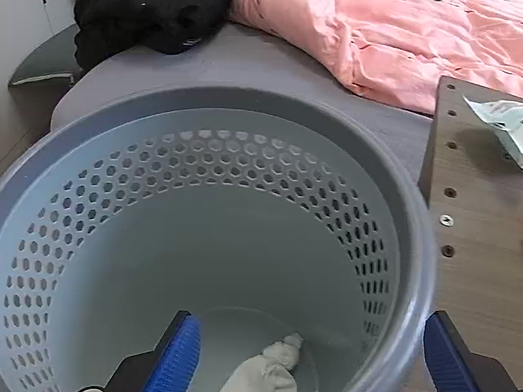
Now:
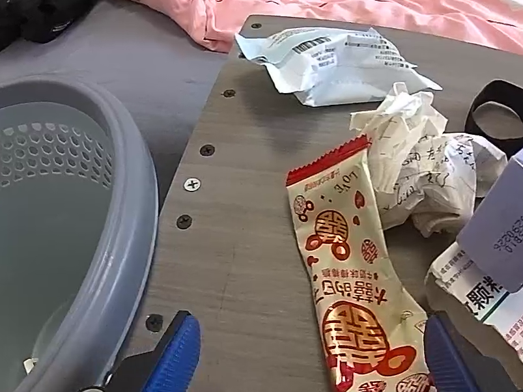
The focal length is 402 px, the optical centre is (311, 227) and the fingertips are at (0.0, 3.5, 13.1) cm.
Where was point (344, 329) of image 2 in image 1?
out of view
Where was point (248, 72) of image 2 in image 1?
[462, 130]
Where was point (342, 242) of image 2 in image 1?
out of view
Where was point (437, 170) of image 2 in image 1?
out of view
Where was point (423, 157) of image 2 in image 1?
out of view
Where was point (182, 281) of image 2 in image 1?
[452, 300]
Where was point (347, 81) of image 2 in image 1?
out of view
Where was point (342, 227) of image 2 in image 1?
out of view
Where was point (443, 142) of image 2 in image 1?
out of view
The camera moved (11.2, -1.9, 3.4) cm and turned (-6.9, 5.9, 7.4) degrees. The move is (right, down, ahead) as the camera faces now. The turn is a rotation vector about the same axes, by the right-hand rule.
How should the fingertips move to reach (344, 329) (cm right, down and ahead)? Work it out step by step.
Same point in image 1: out of view, so can't triangulate
Depth by eye ≈ 14.6 cm
Right of the camera = (x − centre x) × depth ÷ focal length = (344 − 311) × 14.6 ÷ 402 = 1.2 cm
Down from the camera = (y − centre y) × depth ÷ focal length = (329 − 227) × 14.6 ÷ 402 = 3.7 cm
Offset = (right, down, depth) − fingertips = (1.2, 3.7, 14.6) − (0.0, 3.5, 13.1) = (1.2, 0.2, 1.5) cm
Between the fingers? maybe
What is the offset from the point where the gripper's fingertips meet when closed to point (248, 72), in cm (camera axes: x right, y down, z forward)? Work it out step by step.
Same point in image 1: (462, 130)
Lens distortion: too large to triangulate
Depth by eye ≈ 24.6 cm
Right of the camera ≈ -4.1 cm
Down from the camera ≈ -10.1 cm
Offset = (right, down, depth) − fingertips = (-4.1, -10.1, 24.6) − (0.0, 3.5, 13.1) = (-4.1, -13.6, 11.5) cm
Between the fingers? no
